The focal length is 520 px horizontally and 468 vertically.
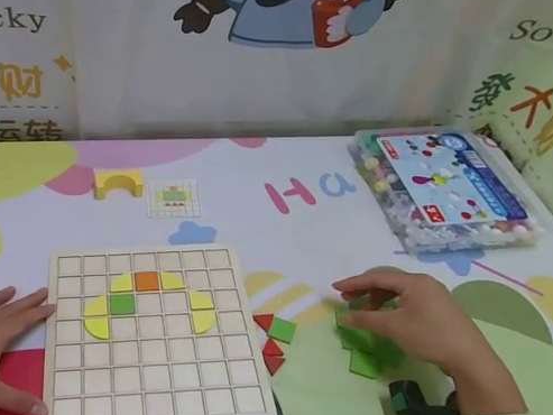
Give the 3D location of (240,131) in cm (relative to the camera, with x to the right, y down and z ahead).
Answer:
(-5.5, -13.1, 81.0)

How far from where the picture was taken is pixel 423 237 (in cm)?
68.8

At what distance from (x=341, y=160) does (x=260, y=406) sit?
1.343ft

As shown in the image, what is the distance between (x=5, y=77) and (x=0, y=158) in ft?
0.412

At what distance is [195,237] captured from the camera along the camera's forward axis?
64.1cm

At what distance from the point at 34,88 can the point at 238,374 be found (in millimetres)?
493

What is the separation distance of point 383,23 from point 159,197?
0.389 metres

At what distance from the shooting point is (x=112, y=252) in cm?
59.6

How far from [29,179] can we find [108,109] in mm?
161

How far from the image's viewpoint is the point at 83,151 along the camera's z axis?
2.306 feet

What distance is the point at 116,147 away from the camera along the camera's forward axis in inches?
28.74

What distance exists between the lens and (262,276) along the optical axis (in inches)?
24.61

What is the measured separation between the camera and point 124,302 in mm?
556

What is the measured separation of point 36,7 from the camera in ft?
1.889

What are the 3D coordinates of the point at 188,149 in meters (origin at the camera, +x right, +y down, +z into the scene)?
(-0.127, -0.094, 0.754)

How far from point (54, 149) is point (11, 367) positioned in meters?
0.337

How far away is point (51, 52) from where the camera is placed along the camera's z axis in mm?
628

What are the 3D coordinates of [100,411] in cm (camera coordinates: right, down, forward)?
(-16.4, 21.6, 48.0)
